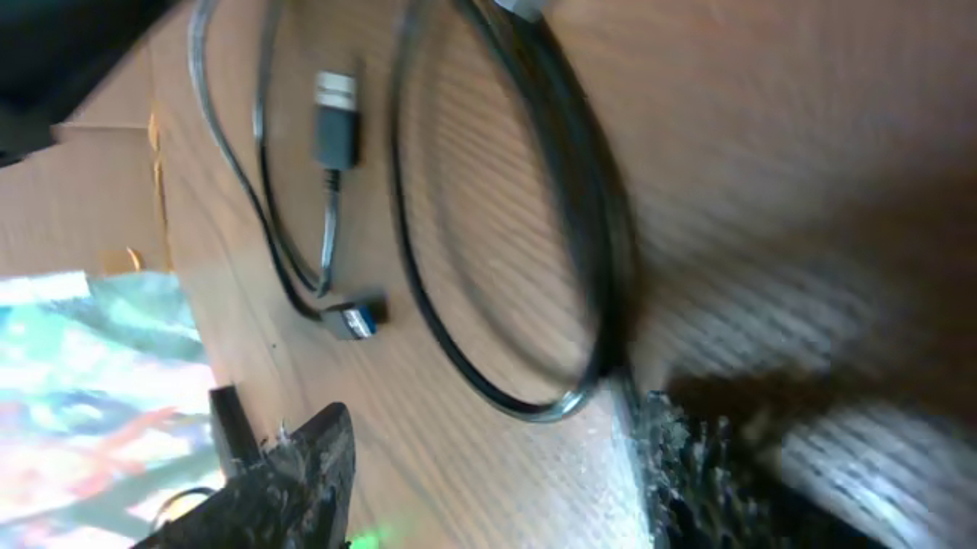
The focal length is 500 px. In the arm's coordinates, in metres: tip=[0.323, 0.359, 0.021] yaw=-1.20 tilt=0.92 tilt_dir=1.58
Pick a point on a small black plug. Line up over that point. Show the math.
Small black plug: pixel (356, 319)
Where the gripper would land: (578, 416)
Error right in the image ≈ -0.100 m
Error up in the image ≈ 0.005 m
Image right, in the arm's axes = (cos(yaw), sin(yaw)) = (cos(-1.20), sin(-1.20)) = (0.362, -0.932)
Image up, in the arm's axes = (-sin(yaw), cos(yaw)) = (0.932, 0.362)
Move = error right × image right + error up × image up = -0.100 × (0.362, -0.932) + 0.005 × (0.932, 0.362) = (-0.032, 0.095) m
Goal = tip + move = (0.323, 0.359) + (-0.032, 0.095) = (0.291, 0.454) m
Length of the move = √((-0.032)² + 0.095²) = 0.100 m
Lined up already (within 0.02 m)? 0.100 ≥ 0.02, so no
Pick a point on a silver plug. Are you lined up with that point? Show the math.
Silver plug: pixel (339, 118)
Where the gripper would land: (578, 416)
Error right in the image ≈ -0.102 m
Error up in the image ≈ 0.077 m
Image right, in the arm's axes = (cos(yaw), sin(yaw)) = (cos(-1.20), sin(-1.20)) = (0.362, -0.932)
Image up, in the arm's axes = (-sin(yaw), cos(yaw)) = (0.932, 0.362)
Move = error right × image right + error up × image up = -0.102 × (0.362, -0.932) + 0.077 × (0.932, 0.362) = (0.035, 0.123) m
Goal = tip + move = (0.323, 0.359) + (0.035, 0.123) = (0.358, 0.482) m
Length of the move = √(0.035² + 0.123²) = 0.128 m
Lined up (within 0.02 m)? 0.128 ≥ 0.02, so no
